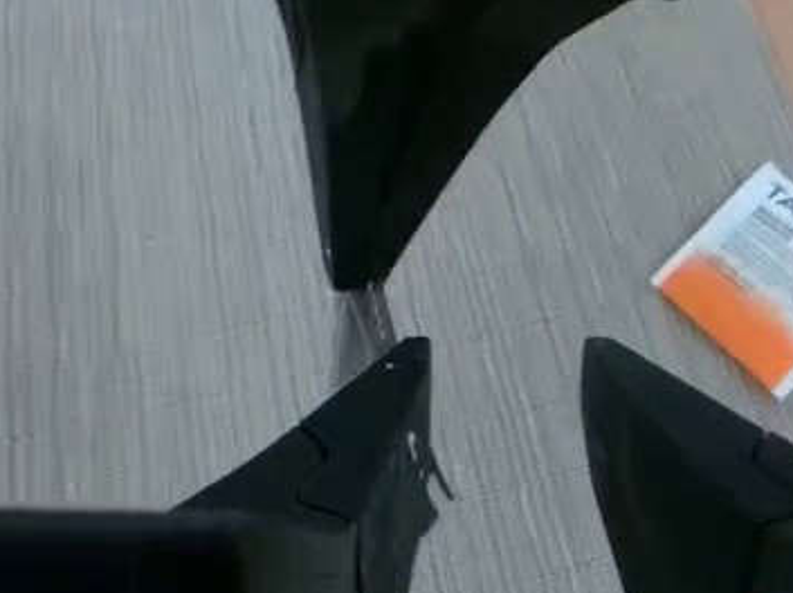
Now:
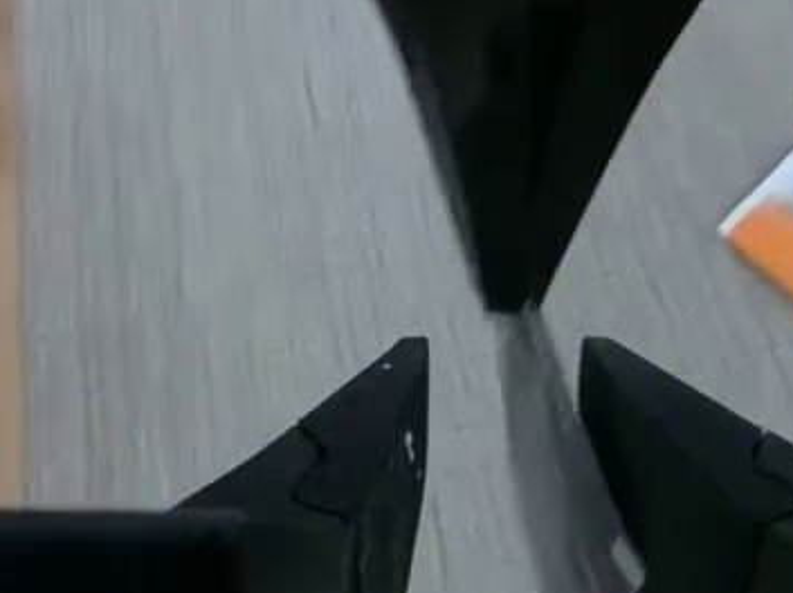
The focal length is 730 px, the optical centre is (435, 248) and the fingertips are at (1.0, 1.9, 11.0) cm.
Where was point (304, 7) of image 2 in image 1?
[249, 52]
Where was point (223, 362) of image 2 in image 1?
[157, 408]
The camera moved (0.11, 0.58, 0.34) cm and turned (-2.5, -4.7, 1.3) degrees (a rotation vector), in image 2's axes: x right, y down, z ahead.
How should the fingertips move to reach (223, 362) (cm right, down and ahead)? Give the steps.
In image 1: (157, 408)
Lens distortion: small, but the point shifts too little to triangulate reliably
Depth ≈ 26.3 cm
Right of the camera = (x - centre x) · depth / focal length = (223 - 435) · 26.3 / 730 = -7.6 cm
Down from the camera = (y - centre y) · depth / focal length = (362 - 248) · 26.3 / 730 = 4.1 cm
Offset = (right, down, depth) - fingertips = (-7.6, 4.1, 26.3) - (1.0, 1.9, 11.0) = (-8.6, 2.2, 15.3) cm
Between the fingers? no
